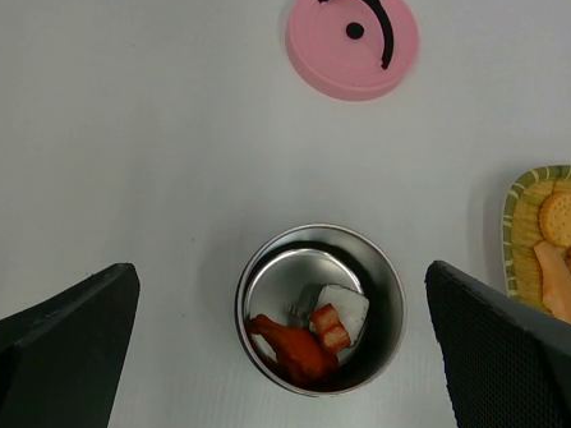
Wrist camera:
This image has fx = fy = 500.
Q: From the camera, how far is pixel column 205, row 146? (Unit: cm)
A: 42.4 cm.
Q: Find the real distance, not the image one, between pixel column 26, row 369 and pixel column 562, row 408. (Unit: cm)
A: 8.9 cm.
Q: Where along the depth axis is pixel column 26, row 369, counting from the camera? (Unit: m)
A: 0.086 m.
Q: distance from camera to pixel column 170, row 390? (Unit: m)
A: 0.372 m.
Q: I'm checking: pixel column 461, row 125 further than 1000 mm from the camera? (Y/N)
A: N.
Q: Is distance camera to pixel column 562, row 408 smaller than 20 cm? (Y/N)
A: Y.
